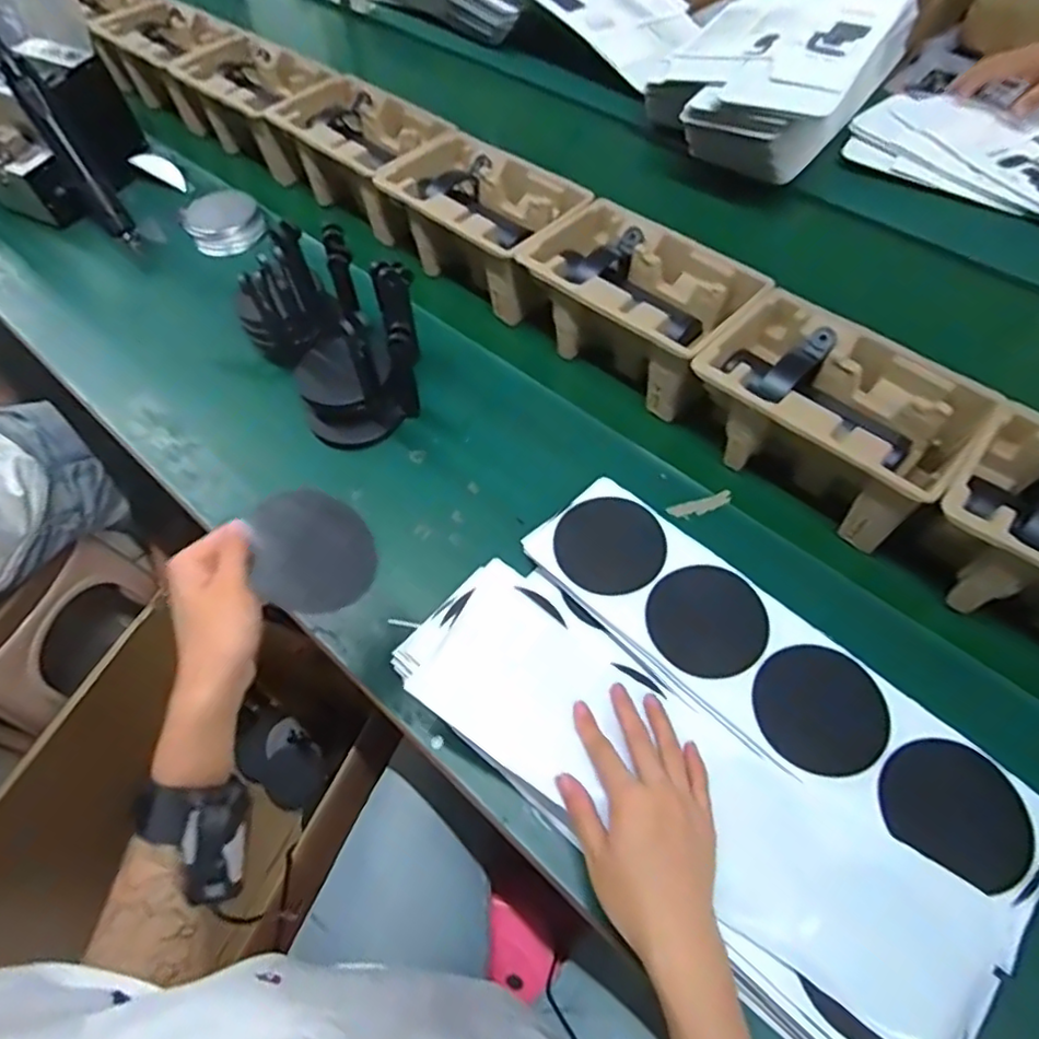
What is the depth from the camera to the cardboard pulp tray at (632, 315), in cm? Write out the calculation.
Edges: (530, 236), (704, 345)
Physical span across the line of sight ≈ 21.7 cm
Span in the image = √((704 - 530)² + (345 - 236)²) = 205 px
Focal length ≈ 650 px
Distance = focal length × physical span / span in the image = 650 × 21.7 / 205 = 68.8 cm
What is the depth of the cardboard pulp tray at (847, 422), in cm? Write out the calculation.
Edges: (714, 335), (949, 483)
Physical span across the line of sight ≈ 25.5 cm
Span in the image = √((949 - 714)² + (483 - 335)²) = 278 px
Distance = focal length × physical span / span in the image = 650 × 25.5 / 278 = 59.6 cm
